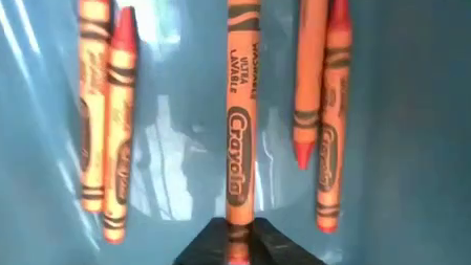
Operator: Estimate depth: the orange crayon @ column 240, row 131. Use cm. Return JSON.
Robot: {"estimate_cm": 9.3}
Operator: Operator question: how far should I jog the arm left/right and up/down to center on the orange crayon @ column 240, row 131 in cm? Return JSON. Use signs: + is right and up.
Robot: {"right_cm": -0.2, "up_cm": 3.5}
